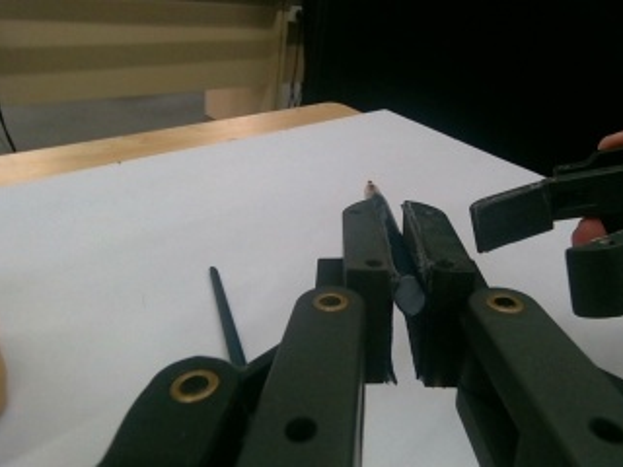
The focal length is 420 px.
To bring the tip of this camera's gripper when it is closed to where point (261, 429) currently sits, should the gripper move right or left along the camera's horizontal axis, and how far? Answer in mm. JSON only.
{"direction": "left", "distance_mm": 25}

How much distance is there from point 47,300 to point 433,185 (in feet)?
1.138

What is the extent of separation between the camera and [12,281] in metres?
0.263

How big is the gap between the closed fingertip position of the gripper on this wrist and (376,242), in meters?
0.021

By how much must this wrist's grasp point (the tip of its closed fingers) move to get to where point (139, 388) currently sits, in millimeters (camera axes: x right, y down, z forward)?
(-103, 73, 102)

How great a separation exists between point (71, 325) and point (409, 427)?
188mm

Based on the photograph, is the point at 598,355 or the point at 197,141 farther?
the point at 197,141

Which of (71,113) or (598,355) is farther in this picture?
(71,113)

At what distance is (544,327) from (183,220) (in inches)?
11.92

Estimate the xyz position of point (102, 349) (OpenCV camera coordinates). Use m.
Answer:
(-0.108, 0.060, 0.230)

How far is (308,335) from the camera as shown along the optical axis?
66 millimetres

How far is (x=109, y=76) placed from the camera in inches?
58.46

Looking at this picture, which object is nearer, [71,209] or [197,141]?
[71,209]

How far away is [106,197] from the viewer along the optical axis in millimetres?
349

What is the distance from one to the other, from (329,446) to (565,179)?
0.604 ft

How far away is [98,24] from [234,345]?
149.0cm

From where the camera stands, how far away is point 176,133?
0.518 metres

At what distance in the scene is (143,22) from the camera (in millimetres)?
1458

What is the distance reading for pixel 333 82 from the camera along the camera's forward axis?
149.2cm

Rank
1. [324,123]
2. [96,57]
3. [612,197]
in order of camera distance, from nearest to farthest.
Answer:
[612,197] < [324,123] < [96,57]

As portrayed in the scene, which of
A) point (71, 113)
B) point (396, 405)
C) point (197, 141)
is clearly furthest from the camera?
point (71, 113)

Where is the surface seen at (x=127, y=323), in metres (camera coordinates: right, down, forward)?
(-0.102, 0.051, 0.245)

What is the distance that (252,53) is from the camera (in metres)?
1.764

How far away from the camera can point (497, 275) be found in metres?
0.322

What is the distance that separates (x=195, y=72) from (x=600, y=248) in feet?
5.740

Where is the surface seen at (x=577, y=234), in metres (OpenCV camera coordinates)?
(0.125, 0.000, 0.188)

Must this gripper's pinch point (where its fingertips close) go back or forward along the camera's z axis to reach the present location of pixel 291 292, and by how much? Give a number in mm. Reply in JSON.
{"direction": "forward", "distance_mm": 171}
